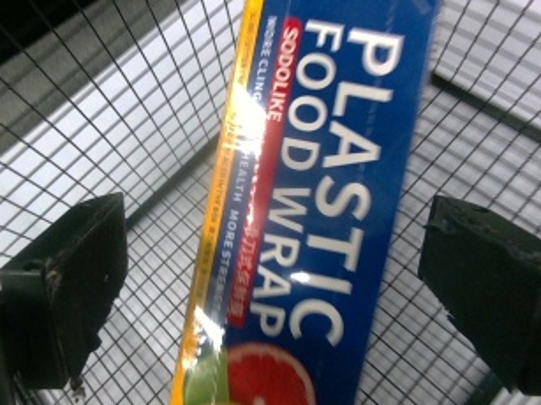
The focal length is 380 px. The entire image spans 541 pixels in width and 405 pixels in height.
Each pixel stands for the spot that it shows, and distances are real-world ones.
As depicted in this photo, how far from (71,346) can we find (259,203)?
5.4 cm

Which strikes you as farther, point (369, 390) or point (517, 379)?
point (369, 390)

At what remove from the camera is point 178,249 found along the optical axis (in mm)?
232

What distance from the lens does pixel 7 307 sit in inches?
2.33

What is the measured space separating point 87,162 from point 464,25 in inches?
10.92

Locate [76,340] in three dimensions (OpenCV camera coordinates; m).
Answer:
(-0.035, 0.025, 0.067)

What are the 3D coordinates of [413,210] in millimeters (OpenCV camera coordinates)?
(82, 5, 230)

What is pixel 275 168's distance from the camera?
0.101 metres

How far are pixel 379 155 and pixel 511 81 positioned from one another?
207 millimetres

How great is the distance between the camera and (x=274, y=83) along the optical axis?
102 mm

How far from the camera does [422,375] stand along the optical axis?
0.200 metres

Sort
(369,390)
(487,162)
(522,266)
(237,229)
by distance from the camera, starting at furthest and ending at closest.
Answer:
(487,162), (369,390), (237,229), (522,266)

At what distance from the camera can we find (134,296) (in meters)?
0.223

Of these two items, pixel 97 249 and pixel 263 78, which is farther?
pixel 263 78

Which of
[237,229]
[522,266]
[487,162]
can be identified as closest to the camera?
[522,266]

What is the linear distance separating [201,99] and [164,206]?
83 mm

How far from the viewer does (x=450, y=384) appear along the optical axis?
0.197 m

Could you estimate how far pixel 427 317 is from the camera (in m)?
0.210

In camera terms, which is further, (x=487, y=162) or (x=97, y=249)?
(x=487, y=162)

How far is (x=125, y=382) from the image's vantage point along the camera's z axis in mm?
207

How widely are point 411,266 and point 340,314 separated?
13.4 centimetres

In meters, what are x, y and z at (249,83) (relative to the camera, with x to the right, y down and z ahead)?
(-0.006, -0.032, 0.102)

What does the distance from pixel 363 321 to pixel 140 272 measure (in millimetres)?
165
